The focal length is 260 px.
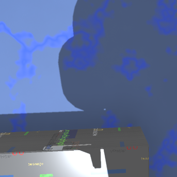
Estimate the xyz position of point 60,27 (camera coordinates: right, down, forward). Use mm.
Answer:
(-26, -57, 248)

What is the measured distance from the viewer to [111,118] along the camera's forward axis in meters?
0.257

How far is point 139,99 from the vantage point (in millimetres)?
252

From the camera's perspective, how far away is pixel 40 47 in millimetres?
252

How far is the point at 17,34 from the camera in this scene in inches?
9.91

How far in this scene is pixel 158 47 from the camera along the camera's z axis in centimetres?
24.4

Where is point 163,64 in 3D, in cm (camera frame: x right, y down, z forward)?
(7.4, -2.4, 24.5)

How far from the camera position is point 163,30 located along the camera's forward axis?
24.1 cm

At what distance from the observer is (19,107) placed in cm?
26.2

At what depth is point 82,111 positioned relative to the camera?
0.846 ft

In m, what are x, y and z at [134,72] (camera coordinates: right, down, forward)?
(0.045, -0.016, 0.249)

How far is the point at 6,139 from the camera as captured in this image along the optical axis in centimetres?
24.3
